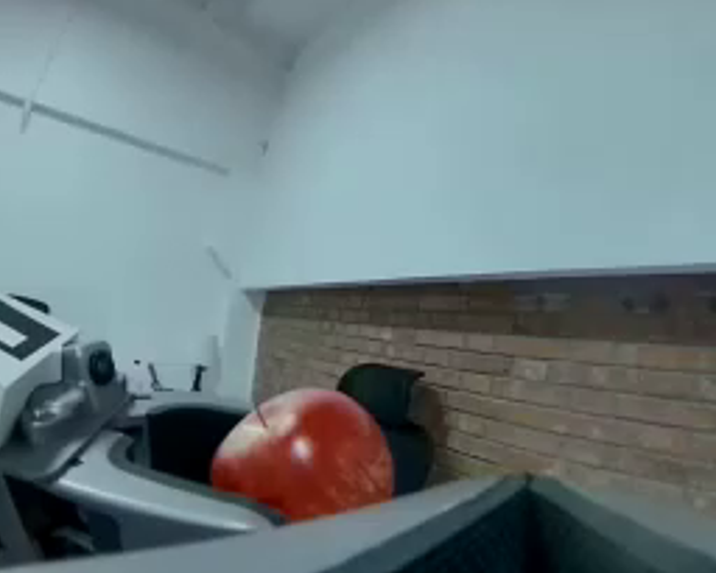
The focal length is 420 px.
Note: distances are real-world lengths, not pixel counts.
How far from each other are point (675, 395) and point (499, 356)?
471mm

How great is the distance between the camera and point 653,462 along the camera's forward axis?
65.2cm

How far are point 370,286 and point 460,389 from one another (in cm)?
58.2

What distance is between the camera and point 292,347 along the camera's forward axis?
211.0 cm

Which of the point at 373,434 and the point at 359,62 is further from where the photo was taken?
the point at 359,62

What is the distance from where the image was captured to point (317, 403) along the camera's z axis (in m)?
0.203

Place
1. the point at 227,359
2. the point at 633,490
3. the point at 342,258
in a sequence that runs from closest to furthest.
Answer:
the point at 633,490 → the point at 342,258 → the point at 227,359

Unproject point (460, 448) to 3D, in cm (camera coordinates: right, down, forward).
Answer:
(25.1, 44.4, 110.7)

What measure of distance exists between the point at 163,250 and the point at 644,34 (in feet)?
7.781

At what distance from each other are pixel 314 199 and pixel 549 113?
45.14 inches

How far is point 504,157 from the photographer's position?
0.957m

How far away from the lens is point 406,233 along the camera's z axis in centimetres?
123.7

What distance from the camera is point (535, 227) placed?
84.1 centimetres

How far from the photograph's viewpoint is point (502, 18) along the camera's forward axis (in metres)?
1.078

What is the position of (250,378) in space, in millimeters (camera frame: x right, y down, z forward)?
(-609, 501, 2514)

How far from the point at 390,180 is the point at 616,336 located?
0.874 m

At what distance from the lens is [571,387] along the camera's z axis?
2.774 feet

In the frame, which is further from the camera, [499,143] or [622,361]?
[499,143]

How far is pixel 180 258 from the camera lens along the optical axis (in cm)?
242.6

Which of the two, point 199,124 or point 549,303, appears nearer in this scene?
point 549,303

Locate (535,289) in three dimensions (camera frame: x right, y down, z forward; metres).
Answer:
(0.423, 0.008, 0.976)

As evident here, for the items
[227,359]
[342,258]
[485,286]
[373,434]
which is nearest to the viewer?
[373,434]

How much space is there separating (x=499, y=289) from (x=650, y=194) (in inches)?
20.32
